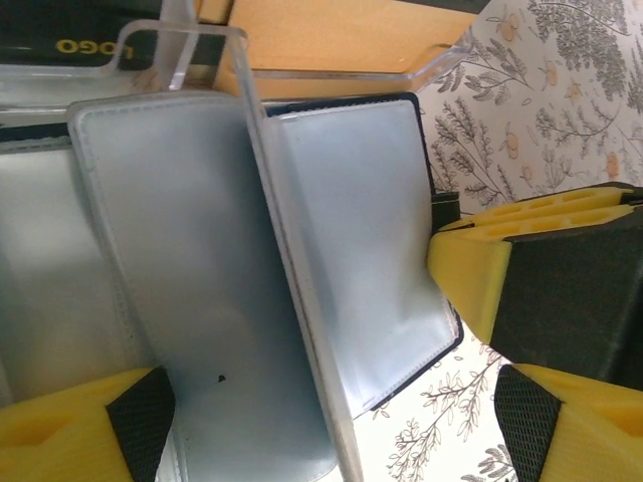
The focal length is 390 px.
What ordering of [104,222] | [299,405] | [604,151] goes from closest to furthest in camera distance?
1. [104,222]
2. [299,405]
3. [604,151]

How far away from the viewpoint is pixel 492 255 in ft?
0.377

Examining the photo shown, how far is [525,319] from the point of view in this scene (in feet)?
0.378

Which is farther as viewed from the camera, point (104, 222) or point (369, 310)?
point (369, 310)

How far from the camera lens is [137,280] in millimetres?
87

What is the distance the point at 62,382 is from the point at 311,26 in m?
0.106

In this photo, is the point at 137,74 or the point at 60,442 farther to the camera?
the point at 137,74

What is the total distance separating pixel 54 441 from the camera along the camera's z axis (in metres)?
0.061

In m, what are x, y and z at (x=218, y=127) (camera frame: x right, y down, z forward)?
(-0.026, -0.028, 0.096)

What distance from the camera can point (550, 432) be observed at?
72mm

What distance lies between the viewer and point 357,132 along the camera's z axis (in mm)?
128

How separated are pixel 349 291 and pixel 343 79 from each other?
0.071m

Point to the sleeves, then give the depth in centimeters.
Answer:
[171, 261], 9.1 centimeters

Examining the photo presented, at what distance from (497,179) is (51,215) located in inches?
7.18

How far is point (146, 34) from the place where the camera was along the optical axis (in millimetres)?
87

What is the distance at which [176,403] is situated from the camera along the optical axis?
93mm

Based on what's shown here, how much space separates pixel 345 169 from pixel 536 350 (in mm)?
80

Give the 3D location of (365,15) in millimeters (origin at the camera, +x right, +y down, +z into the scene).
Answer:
(11, -63, 108)
